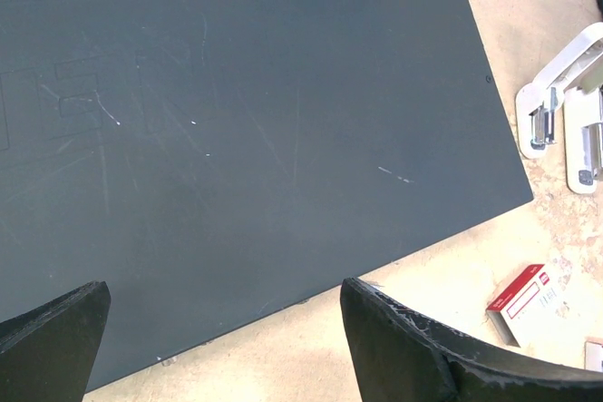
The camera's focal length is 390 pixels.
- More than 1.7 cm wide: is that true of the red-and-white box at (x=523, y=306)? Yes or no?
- yes
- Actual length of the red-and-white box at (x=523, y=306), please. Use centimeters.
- 6.5 cm
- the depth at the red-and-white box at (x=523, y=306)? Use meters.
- 0.324 m
